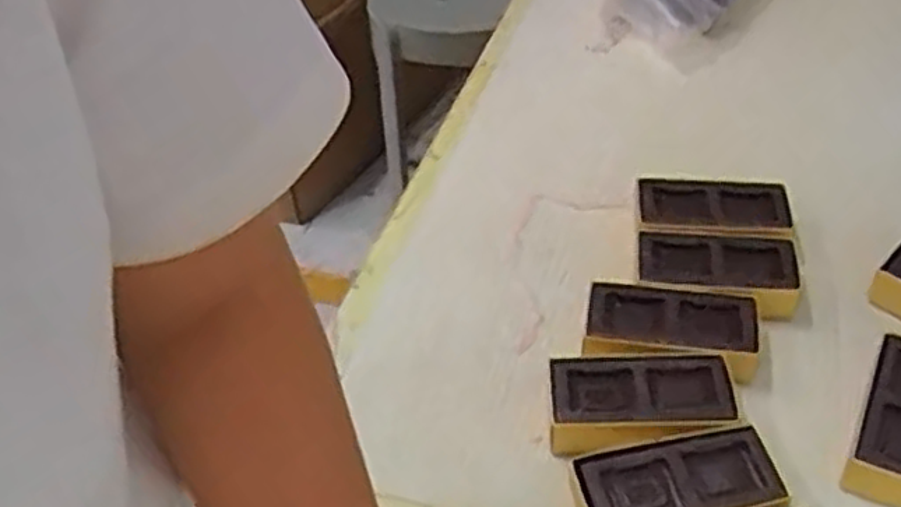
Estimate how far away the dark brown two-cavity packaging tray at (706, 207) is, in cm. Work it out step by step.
Endpoints: (637, 204), (791, 211)
True span ≈ 11.8 cm
Apparent span = √((791 − 637)² + (211 − 204)²) = 154 px
Focal length ≈ 890 px
Depth = focal length × true span ÷ apparent span = 890 × 11.8 ÷ 154 = 68.2 cm
